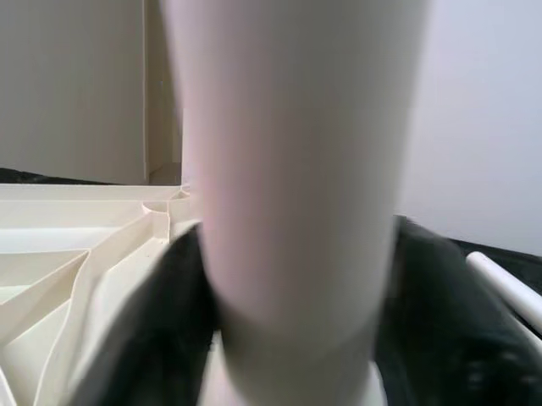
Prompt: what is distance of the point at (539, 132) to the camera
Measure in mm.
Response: It's about 396 millimetres away.

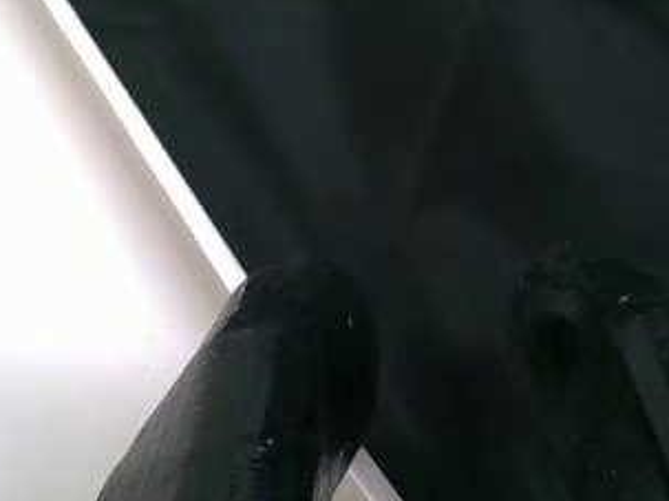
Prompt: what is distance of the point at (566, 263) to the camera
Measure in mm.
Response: It's about 89 millimetres away.

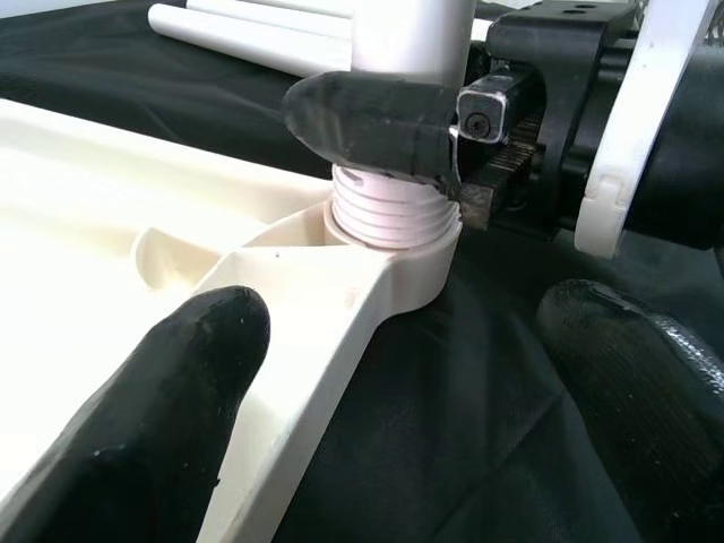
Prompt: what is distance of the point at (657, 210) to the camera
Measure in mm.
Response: It's about 99 millimetres away.

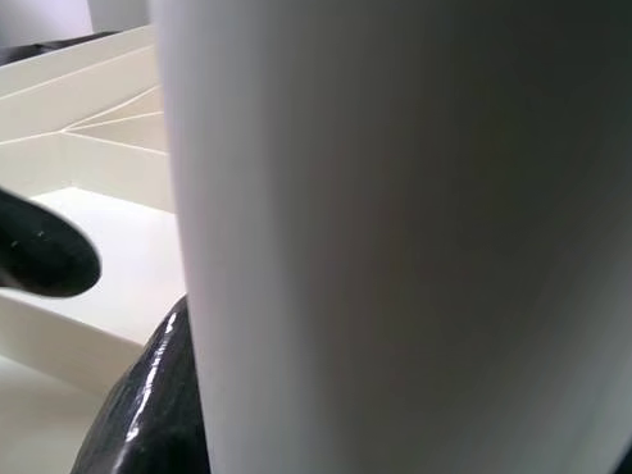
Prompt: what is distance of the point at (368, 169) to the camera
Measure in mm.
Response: It's about 48 millimetres away.

